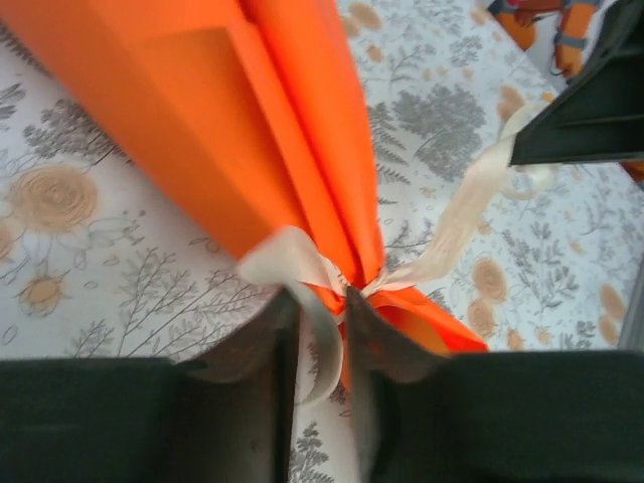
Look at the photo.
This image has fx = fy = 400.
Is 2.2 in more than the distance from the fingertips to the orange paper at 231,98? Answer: no
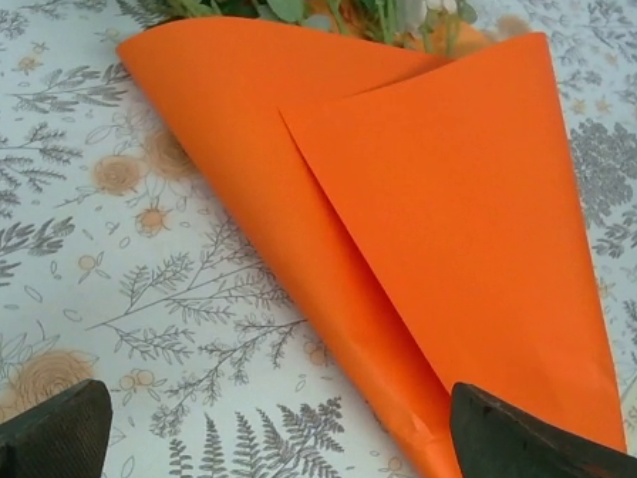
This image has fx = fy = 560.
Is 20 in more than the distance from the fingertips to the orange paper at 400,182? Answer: yes
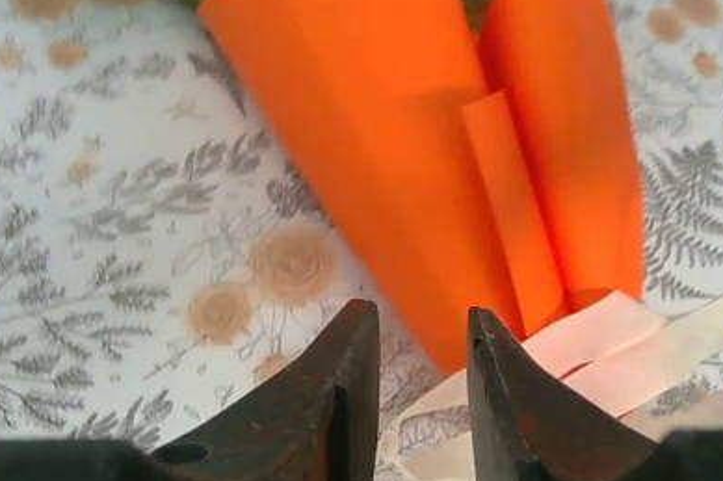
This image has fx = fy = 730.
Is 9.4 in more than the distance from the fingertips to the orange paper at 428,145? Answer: yes
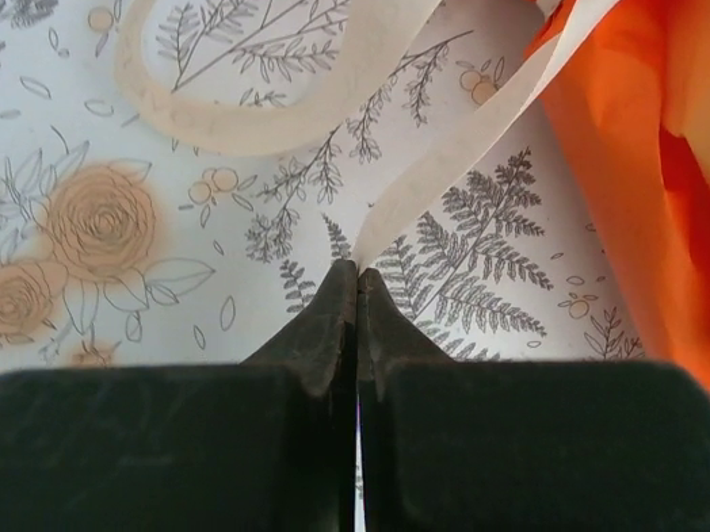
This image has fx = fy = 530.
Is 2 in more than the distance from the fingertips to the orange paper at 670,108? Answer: no
